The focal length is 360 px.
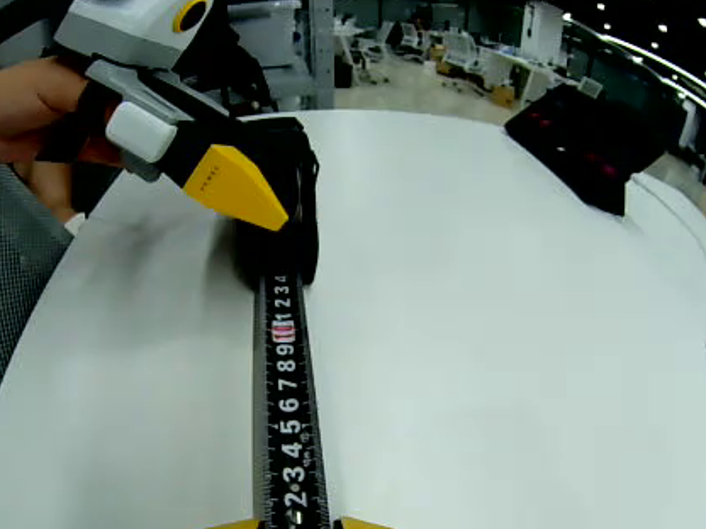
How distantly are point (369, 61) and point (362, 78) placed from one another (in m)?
0.85

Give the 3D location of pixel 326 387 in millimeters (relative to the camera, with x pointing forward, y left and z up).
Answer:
(162, 12, -58)

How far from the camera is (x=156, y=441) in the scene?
13.0cm

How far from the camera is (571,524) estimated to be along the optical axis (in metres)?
0.11

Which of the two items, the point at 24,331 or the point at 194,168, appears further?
the point at 24,331

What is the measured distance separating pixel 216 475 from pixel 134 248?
0.19 m

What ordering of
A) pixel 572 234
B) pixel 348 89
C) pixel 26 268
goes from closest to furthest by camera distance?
pixel 26 268, pixel 572 234, pixel 348 89

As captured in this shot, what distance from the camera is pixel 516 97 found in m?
3.44

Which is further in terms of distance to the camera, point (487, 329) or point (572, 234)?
point (572, 234)

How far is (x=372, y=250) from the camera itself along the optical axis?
0.24m

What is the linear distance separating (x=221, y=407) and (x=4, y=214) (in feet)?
0.84

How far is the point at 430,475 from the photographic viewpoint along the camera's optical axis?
13.3 cm

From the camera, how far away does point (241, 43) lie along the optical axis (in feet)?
3.04

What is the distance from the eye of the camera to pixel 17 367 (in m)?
0.15

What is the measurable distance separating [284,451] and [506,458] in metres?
0.10

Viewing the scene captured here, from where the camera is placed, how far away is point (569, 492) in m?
0.13

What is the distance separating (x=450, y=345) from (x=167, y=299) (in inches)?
6.63

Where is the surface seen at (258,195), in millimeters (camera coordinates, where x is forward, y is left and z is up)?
(156, 41, 32)

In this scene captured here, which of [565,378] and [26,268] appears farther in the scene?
[26,268]

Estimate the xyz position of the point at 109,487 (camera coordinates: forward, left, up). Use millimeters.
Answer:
(108, 107, -95)

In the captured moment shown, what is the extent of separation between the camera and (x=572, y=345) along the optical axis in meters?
0.20

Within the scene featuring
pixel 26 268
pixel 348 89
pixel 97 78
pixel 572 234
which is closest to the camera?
pixel 97 78
